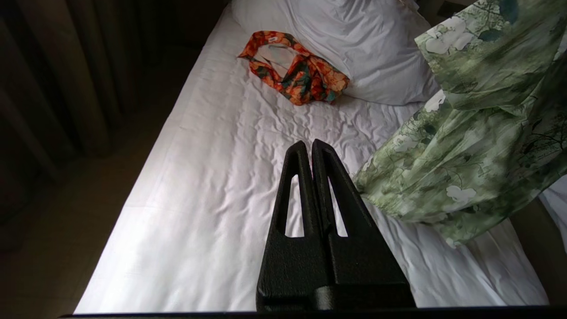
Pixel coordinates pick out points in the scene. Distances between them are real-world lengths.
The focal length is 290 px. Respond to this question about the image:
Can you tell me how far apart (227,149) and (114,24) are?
93.6cm

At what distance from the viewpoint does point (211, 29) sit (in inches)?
79.76

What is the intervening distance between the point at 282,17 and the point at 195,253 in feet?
3.322

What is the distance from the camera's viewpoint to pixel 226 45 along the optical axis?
4.083 ft

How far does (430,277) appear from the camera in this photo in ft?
2.432

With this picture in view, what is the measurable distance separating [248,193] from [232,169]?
0.306ft

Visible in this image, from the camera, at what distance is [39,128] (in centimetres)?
105.1

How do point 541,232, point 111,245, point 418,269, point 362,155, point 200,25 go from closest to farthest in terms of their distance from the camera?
point 111,245 → point 418,269 → point 362,155 → point 541,232 → point 200,25

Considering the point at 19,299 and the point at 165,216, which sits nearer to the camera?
the point at 165,216

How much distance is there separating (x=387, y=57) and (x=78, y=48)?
3.660 feet

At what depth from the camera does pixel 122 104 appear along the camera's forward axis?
1.615 m

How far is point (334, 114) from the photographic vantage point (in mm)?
1109

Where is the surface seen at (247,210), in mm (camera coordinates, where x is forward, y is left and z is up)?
(759, 95, -128)

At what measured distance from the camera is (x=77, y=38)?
928 mm

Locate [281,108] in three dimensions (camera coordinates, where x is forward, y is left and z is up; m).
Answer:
(1.067, 0.004, 0.202)

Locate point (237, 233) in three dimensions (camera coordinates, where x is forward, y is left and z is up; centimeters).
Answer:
(71.0, 11.3, -17.8)

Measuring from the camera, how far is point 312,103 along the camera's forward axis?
112.8 centimetres

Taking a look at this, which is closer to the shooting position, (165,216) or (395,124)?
(165,216)

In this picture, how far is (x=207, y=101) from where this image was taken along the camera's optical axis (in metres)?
0.991

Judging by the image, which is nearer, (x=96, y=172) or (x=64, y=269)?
(x=64, y=269)

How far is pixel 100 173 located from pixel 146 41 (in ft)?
3.050

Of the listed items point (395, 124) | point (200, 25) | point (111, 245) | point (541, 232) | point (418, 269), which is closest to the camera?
point (111, 245)

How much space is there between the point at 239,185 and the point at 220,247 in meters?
0.187
